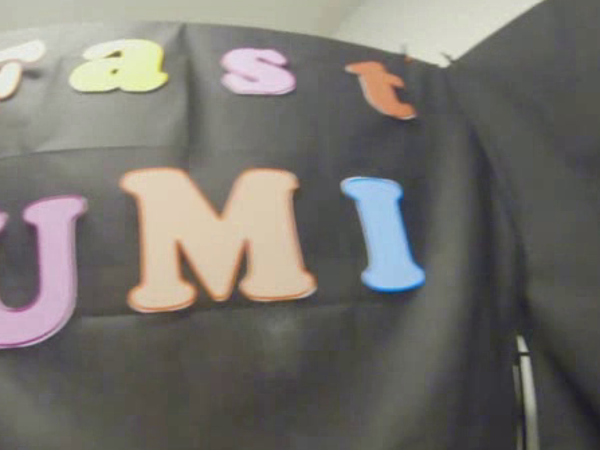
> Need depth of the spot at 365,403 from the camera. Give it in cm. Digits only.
81.7
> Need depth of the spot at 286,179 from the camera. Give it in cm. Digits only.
101.7
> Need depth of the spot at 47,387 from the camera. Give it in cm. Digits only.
66.1
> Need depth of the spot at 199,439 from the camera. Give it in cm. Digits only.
69.7
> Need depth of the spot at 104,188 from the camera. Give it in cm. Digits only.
87.1
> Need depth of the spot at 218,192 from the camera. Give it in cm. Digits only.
94.9
